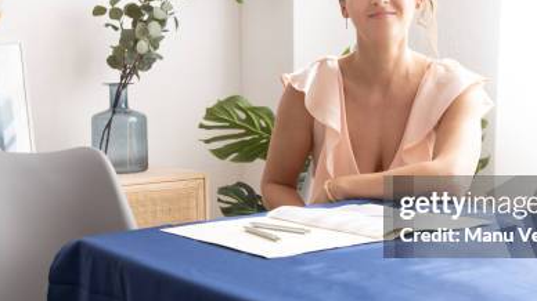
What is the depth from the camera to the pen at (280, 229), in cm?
137.3
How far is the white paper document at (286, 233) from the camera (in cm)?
136.8
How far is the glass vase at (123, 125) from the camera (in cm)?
322.7
